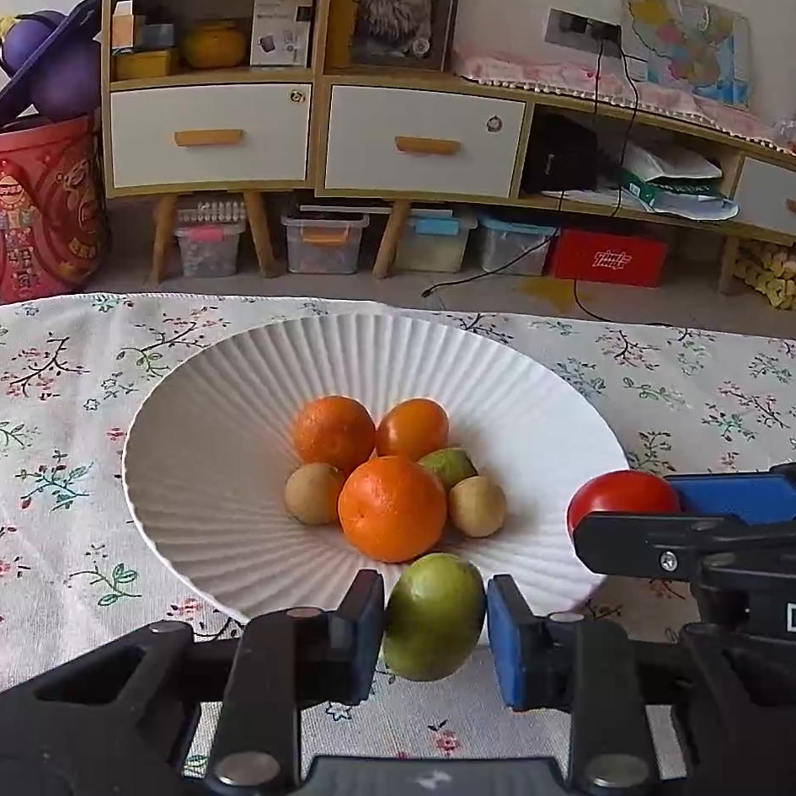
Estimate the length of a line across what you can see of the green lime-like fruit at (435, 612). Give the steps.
True size: about 3.1 cm
Edge pixels: (427, 681), (443, 553)
Size in the image = sqrt((443 - 427)^2 + (681 - 553)^2) = 129 px
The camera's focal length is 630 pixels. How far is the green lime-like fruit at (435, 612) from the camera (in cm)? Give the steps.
Depth = focal length * true size / size in the image = 630 * 3.1 / 129 = 15.1 cm
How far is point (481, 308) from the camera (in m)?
1.204
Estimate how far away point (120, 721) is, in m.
0.064
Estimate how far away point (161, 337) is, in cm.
36.1
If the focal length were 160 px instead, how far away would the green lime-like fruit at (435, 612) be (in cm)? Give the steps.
Depth = focal length * true size / size in the image = 160 * 3.1 / 129 = 3.8 cm
